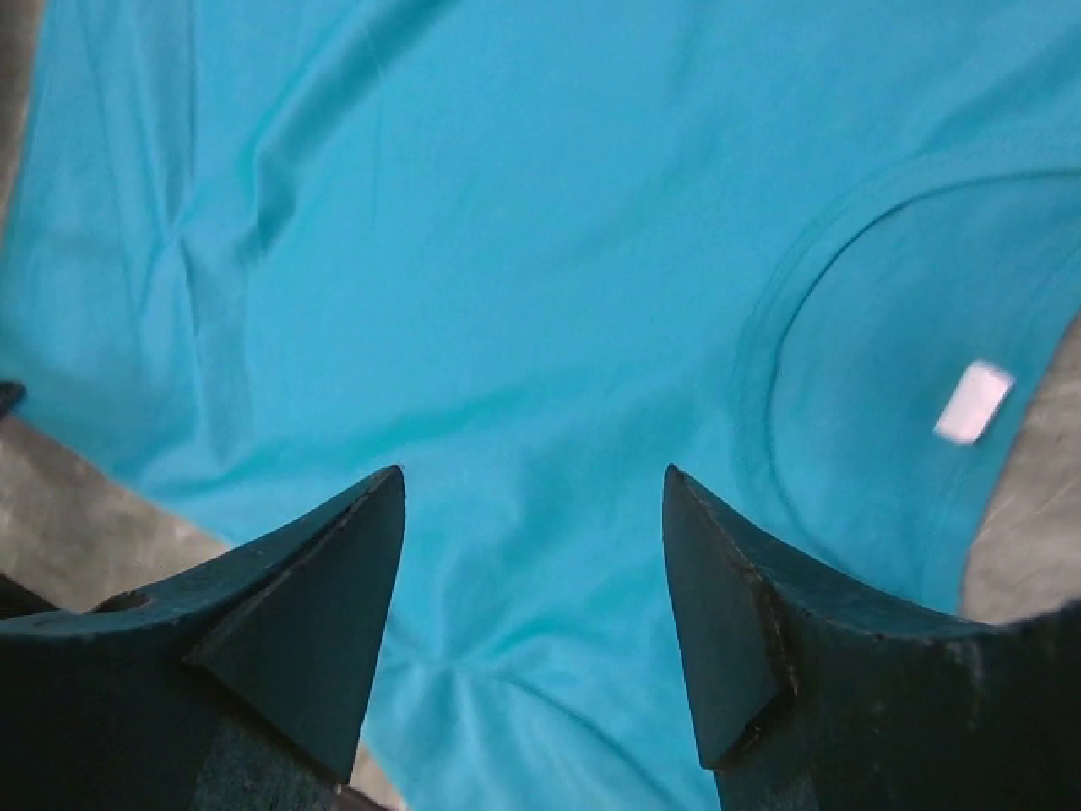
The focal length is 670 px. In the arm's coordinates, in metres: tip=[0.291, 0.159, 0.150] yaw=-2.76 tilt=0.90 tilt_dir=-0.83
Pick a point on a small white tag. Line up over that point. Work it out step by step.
Small white tag: at (982, 389)
Going straight down, the gripper lands at: (680, 431)
Offset right in the picture ~ 0.107 m
Offset up in the picture ~ 0.019 m
Picture right, in the arm's axes = (cos(yaw), sin(yaw)) = (cos(-2.76), sin(-2.76)) = (-0.928, -0.372)
Picture up, in the arm's axes = (-sin(yaw), cos(yaw)) = (0.372, -0.928)
Move = offset right * picture right + offset up * picture up = 0.107 * (-0.928, -0.372) + 0.019 * (0.372, -0.928) = (-0.092, -0.057) m
Target = tip + move = (0.291, 0.159) + (-0.092, -0.057) = (0.199, 0.102) m
Distance to move = sqrt((-0.092)**2 + (-0.057)**2) = 0.108 m
Lined up before moving (within 0.02 m)? 0.108 >= 0.02, so no
